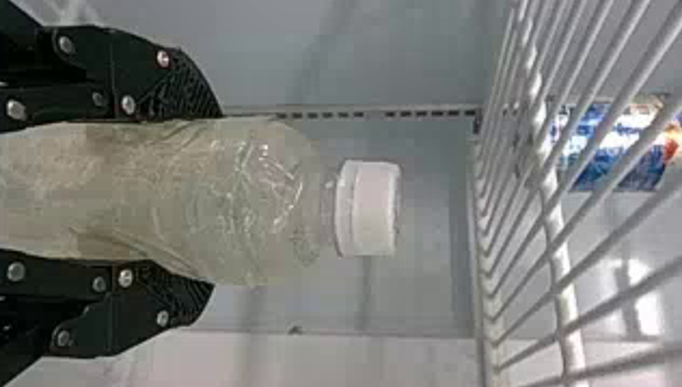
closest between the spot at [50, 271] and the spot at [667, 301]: the spot at [50, 271]
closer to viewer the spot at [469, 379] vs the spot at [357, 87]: the spot at [469, 379]
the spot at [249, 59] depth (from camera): 0.370 meters
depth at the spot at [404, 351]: 0.352 meters
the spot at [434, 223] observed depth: 0.411 meters
